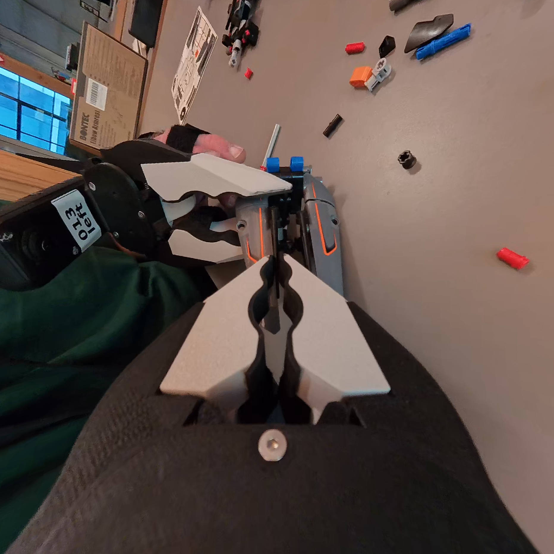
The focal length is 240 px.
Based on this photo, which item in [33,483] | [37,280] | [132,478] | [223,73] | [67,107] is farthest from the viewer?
[67,107]

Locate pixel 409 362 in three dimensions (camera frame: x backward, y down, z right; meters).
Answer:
(-0.071, 0.026, 0.040)

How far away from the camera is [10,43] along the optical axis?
4312 millimetres

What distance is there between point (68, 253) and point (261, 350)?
172mm

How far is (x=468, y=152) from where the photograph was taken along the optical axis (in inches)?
4.75

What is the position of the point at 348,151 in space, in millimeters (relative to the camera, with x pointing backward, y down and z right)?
(-173, -90, 51)

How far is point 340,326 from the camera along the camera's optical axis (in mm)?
84

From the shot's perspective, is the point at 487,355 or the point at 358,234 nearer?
the point at 487,355

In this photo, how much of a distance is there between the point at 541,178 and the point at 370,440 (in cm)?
12.9

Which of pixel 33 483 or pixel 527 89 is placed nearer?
pixel 527 89

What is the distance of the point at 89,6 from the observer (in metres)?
4.430

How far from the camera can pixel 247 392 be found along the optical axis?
7.1 centimetres

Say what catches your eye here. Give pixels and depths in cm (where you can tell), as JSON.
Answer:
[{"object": "thin black bar", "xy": [278, 278]}, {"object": "sheet", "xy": [194, 65], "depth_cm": 42.7}]

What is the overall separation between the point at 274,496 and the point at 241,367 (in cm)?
3.1

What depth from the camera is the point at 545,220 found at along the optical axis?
9.9cm

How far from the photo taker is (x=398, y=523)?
0.040m

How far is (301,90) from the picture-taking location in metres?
0.216

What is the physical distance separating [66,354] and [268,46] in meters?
0.377
